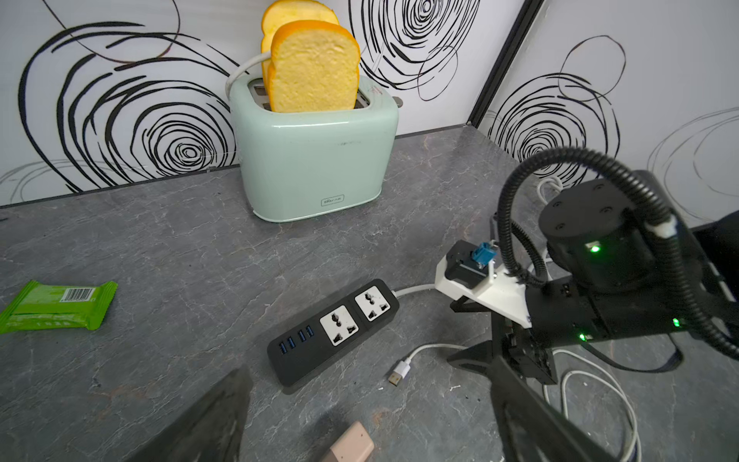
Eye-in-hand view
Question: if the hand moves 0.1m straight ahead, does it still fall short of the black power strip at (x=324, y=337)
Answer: yes

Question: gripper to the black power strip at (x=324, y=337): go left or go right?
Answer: left

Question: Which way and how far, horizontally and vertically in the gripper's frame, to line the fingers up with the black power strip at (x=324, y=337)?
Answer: 0.047m left, 0.136m down

